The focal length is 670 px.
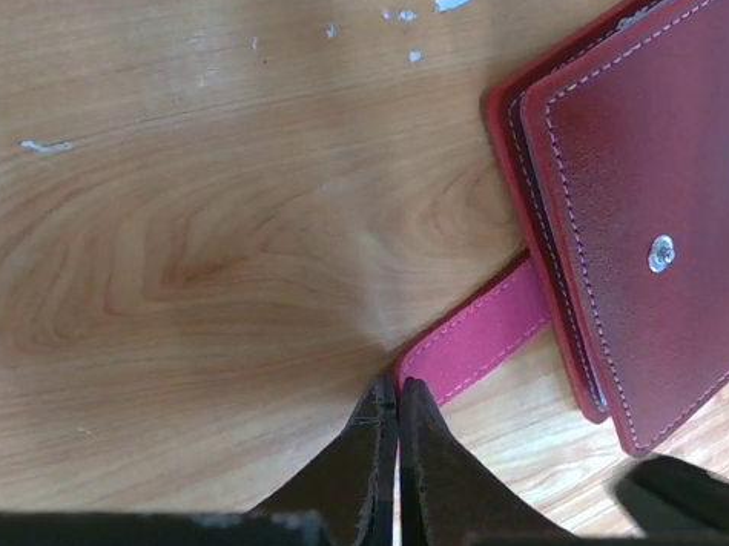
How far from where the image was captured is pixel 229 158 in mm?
122

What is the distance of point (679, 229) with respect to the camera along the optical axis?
154mm

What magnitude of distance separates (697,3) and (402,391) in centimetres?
10.5

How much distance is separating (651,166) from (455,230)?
1.80 inches

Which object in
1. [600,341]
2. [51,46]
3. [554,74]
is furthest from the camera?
[600,341]

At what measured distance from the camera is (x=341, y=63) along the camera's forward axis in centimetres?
12.6

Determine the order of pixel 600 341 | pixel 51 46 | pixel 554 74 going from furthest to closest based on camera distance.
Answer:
pixel 600 341 > pixel 554 74 > pixel 51 46

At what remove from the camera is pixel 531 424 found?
0.182 meters

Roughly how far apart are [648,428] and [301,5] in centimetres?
13.0

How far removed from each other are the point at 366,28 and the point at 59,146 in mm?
58

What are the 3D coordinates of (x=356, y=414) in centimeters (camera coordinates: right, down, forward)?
(-0.1, 2.5, 11.7)

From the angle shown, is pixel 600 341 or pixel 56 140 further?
pixel 600 341

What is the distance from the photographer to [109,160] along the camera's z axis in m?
0.113

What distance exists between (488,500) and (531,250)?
0.084 metres

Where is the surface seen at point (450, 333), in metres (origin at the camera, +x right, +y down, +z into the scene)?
(0.020, 0.014, 0.155)

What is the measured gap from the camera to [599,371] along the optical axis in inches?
6.15

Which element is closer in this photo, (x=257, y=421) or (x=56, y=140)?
(x=56, y=140)

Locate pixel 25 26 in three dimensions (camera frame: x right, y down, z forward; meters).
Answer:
(-0.050, -0.036, 0.102)

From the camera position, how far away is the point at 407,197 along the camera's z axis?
0.141 metres

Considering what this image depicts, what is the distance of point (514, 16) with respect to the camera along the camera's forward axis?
0.140 meters

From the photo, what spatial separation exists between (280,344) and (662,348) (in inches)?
3.76

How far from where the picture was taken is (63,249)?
0.373 feet

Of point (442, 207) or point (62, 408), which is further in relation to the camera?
point (442, 207)
